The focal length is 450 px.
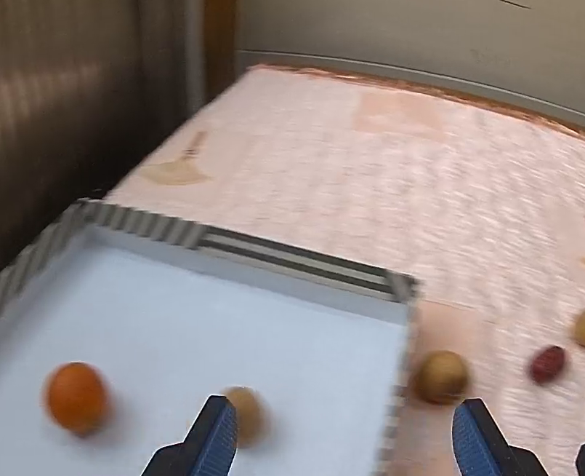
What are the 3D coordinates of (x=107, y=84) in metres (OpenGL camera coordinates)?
(-0.239, 0.203, -0.522)

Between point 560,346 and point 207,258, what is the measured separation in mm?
217

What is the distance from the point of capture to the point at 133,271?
27.3 centimetres

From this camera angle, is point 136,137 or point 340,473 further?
point 136,137

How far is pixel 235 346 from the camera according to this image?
9.12 inches

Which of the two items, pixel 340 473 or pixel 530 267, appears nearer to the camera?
pixel 340 473

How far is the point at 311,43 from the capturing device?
74.4 cm

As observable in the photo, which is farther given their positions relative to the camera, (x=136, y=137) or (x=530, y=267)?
(x=136, y=137)

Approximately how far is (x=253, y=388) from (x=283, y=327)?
4.3 cm

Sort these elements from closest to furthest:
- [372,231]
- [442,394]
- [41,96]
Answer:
[442,394] → [372,231] → [41,96]

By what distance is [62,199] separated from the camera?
0.483m

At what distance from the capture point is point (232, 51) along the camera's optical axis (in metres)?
0.765

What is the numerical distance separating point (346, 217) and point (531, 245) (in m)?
0.149

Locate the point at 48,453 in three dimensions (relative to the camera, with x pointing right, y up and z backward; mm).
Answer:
(-121, -97, -173)

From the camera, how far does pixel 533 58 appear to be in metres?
0.645

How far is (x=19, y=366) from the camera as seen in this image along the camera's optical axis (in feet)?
0.695

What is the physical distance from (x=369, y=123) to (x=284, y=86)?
14.8 cm

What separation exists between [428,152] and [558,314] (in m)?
0.224

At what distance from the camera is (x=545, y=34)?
61.5cm

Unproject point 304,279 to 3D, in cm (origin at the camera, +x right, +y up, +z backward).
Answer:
(0.7, -2.4, -25.3)

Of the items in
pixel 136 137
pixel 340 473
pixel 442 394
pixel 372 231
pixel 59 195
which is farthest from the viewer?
pixel 136 137

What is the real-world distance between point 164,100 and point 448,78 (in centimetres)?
47.0

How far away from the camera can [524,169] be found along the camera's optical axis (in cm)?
43.0
